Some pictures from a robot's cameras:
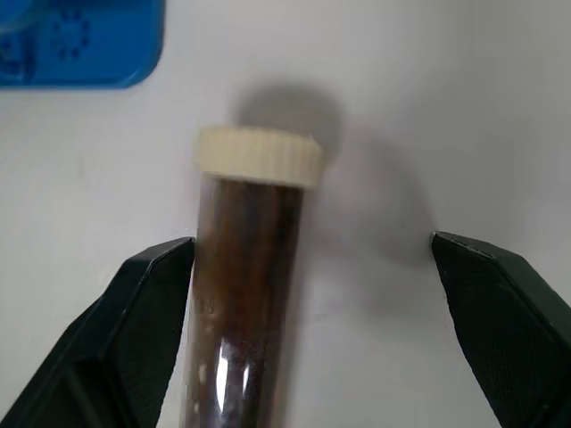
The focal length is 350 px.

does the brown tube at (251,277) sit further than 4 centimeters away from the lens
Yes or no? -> yes
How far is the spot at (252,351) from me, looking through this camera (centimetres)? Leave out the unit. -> 9.0
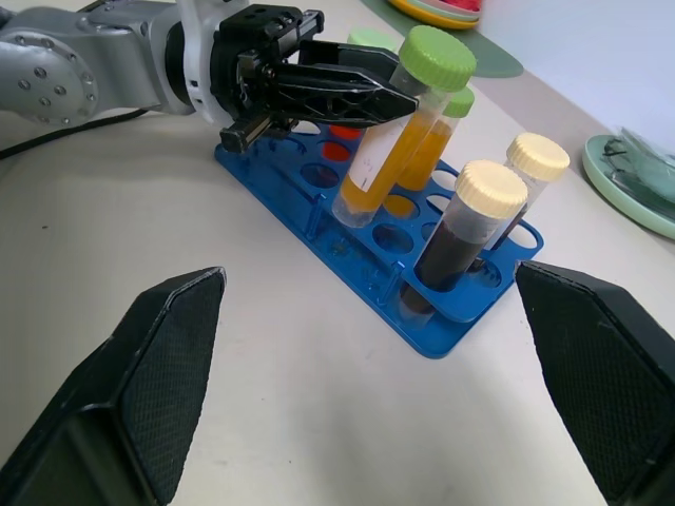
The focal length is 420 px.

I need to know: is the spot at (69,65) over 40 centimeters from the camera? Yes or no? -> no
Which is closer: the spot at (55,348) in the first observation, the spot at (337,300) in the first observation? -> spot at (55,348) in the first observation
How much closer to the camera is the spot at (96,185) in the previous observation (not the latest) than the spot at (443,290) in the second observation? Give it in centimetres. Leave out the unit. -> 12.6
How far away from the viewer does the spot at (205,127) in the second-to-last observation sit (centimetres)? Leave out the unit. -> 11.8
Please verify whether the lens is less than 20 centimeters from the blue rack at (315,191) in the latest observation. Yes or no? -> no
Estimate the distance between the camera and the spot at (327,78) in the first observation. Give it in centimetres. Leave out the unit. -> 10.9
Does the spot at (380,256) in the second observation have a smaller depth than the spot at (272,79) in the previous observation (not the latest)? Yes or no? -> no
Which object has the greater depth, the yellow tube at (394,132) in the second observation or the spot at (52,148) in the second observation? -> spot at (52,148) in the second observation
